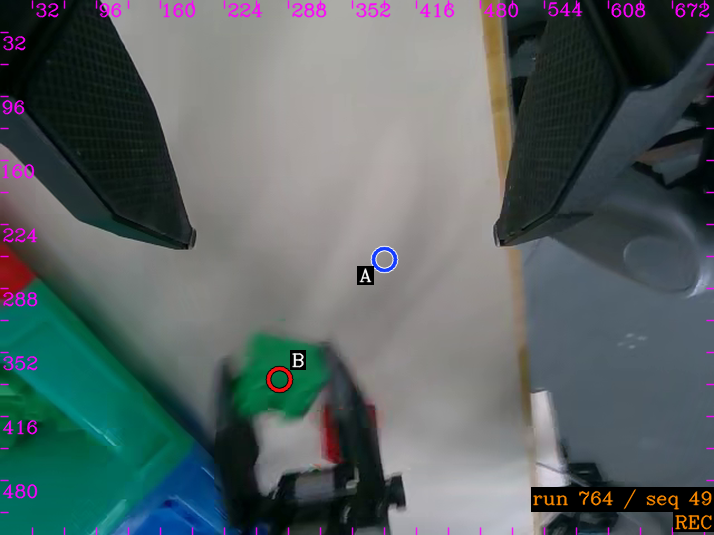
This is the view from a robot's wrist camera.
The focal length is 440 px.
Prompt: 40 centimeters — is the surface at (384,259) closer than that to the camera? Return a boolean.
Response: true

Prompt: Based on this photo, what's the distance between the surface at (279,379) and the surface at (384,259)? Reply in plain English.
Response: roughly 7.4 centimeters

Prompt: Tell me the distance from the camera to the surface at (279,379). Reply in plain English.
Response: I'd estimate 19.2 centimeters.

